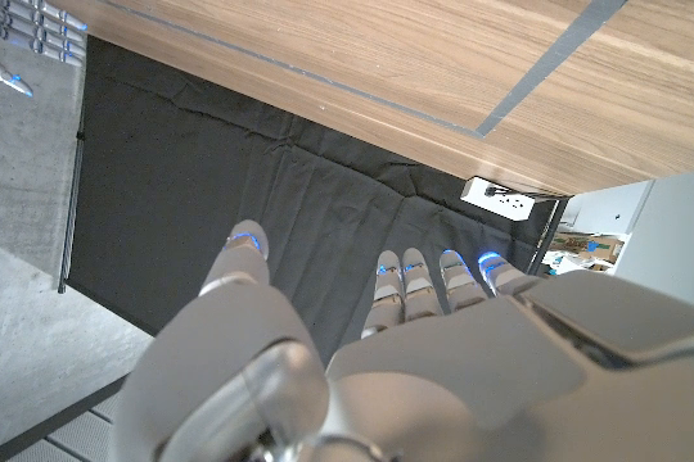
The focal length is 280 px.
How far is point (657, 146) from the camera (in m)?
0.313
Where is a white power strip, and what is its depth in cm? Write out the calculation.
Pixel: (512, 205)
Opposite edges: (466, 187), (530, 212)
Size in the image = sqrt((530 - 466)^2 + (212 - 187)^2) = 69 px
True size ≈ 15.1 cm
Depth = focal length * true size / size in the image = 280 * 15.1 / 69 = 61.3 cm
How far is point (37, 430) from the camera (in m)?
1.306
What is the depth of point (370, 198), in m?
0.843
